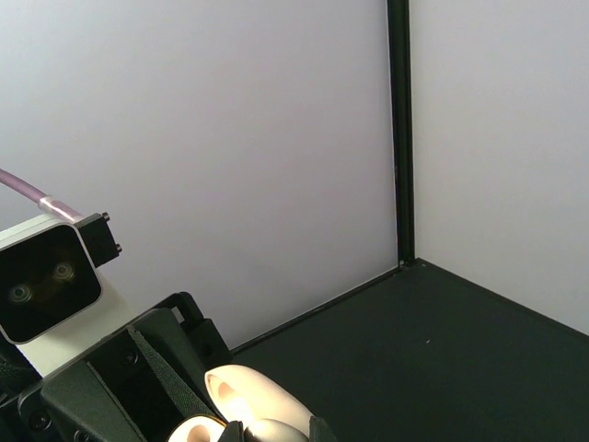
**Question:** How far is pixel (291,144) away from pixel (344,406)?
A: 92.2 cm
B: 45.4 cm
**Answer:** B

**Question:** Seen from the camera, which is farther off, pixel (555,143) or pixel (456,273)?
A: pixel (456,273)
B: pixel (555,143)
**Answer:** A

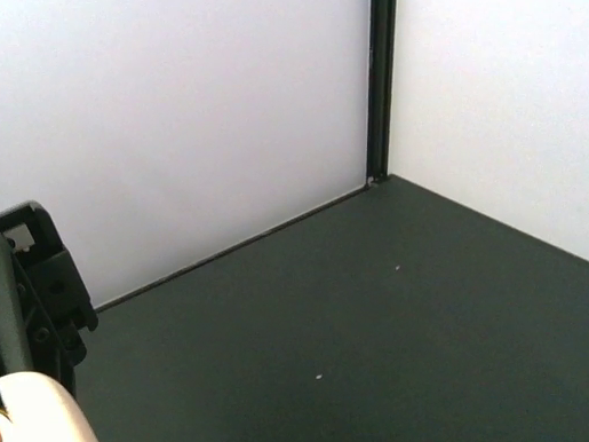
**Question:** How far is pixel (130,191) away from pixel (72,91)?
A: 16.8 cm
B: 7.9 cm
**Answer:** A

**Question:** Seen from the camera, which is farther off, pixel (307,125) or pixel (194,361)?
A: pixel (307,125)
B: pixel (194,361)
**Answer:** A

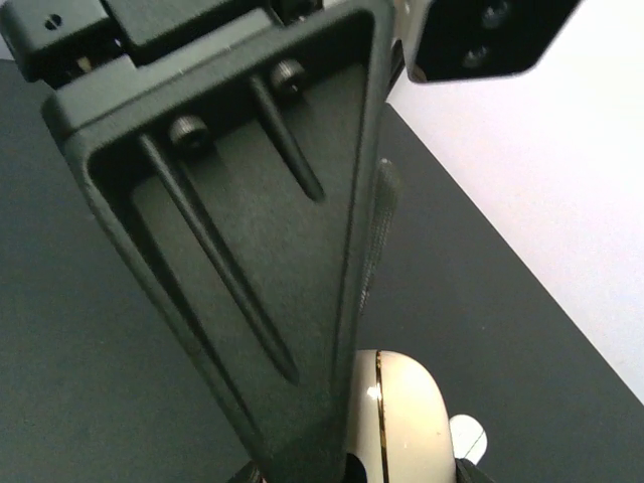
**Question:** How far is pixel (493,200) away from pixel (543,211)?
A: 30.6 cm
B: 8.9 cm
C: 16.5 cm
D: 56.6 cm
**Answer:** B

**Question:** Seen from the camera, which is farther off, pixel (493,200) or pixel (401,86)?
A: pixel (401,86)
B: pixel (493,200)
**Answer:** A

